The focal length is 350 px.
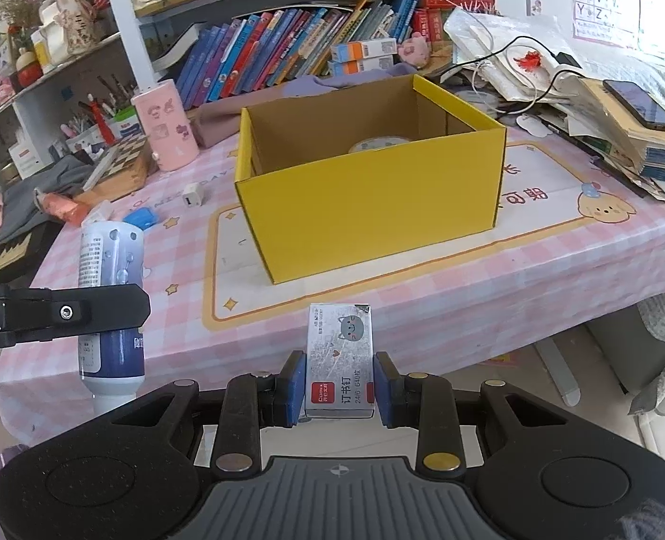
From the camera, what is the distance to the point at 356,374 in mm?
128

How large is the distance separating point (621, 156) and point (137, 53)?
2.914 ft

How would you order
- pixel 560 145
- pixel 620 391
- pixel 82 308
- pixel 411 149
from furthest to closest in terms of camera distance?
1. pixel 620 391
2. pixel 560 145
3. pixel 411 149
4. pixel 82 308

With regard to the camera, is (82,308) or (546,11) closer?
(82,308)

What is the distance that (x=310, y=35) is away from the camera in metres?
0.666

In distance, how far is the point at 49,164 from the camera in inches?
26.06

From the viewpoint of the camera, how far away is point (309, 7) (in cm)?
62.2

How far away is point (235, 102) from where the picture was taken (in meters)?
0.638

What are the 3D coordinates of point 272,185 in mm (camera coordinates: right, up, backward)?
(-45, 63, -257)

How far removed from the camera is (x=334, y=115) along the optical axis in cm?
42.4

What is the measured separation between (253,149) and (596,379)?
111.3 cm

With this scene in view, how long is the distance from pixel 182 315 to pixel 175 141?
1.212ft

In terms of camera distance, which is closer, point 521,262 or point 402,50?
point 521,262

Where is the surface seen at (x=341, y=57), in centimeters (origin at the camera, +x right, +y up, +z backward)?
(1.7, 45.6, -66.2)

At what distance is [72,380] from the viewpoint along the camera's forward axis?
294 millimetres

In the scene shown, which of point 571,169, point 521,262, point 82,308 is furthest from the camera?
point 571,169

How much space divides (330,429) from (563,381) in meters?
0.696

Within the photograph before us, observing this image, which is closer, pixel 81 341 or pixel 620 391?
pixel 81 341

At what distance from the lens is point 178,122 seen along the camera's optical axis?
534 mm

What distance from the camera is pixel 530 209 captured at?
35.4 centimetres

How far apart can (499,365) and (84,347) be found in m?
1.077

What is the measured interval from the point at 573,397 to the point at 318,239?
37.82 inches

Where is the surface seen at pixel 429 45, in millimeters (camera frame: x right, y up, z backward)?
(224, 527, -685)
